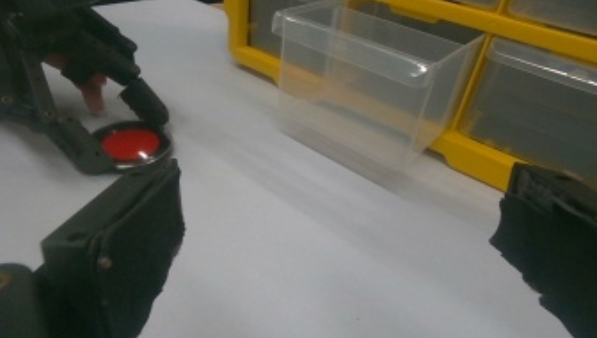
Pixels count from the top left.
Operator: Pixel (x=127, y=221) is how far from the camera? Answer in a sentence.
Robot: Pixel (x=127, y=221) is at a depth of 7.0 centimetres.
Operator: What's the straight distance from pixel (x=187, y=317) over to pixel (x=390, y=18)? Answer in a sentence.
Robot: The actual distance between pixel (x=187, y=317) and pixel (x=390, y=18) is close to 26.3 centimetres.
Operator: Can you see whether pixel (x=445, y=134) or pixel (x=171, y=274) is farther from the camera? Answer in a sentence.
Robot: Of the two, pixel (x=445, y=134) and pixel (x=171, y=274), the farther is pixel (x=445, y=134).
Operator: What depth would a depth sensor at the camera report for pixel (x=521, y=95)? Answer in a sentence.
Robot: The distance from the camera to pixel (x=521, y=95) is 27.4 centimetres.
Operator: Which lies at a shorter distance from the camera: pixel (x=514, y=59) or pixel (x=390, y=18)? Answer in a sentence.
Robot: Comparing pixel (x=514, y=59) and pixel (x=390, y=18), the smaller distance from the camera belongs to pixel (x=514, y=59).
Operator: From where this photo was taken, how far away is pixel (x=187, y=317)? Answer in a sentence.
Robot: The z-distance from the camera to pixel (x=187, y=317) is 18.9 centimetres.
